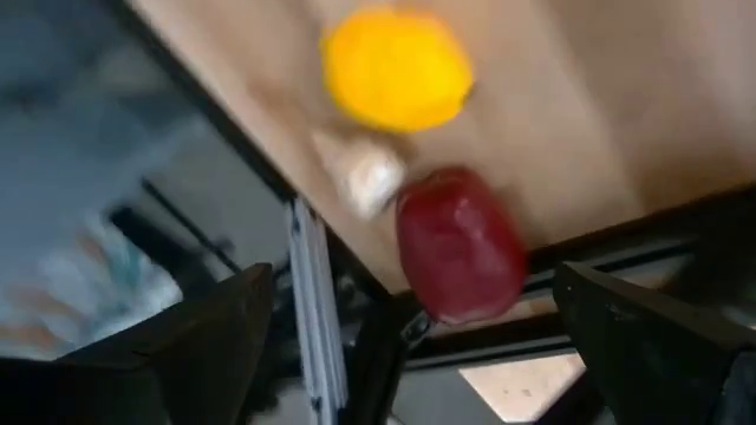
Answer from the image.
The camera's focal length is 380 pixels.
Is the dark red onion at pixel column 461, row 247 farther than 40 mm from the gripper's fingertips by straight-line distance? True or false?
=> True
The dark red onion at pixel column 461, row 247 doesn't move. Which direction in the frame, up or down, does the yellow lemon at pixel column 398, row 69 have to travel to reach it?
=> down
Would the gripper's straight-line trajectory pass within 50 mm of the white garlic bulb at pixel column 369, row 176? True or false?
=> True
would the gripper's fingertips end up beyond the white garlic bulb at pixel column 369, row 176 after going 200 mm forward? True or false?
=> True
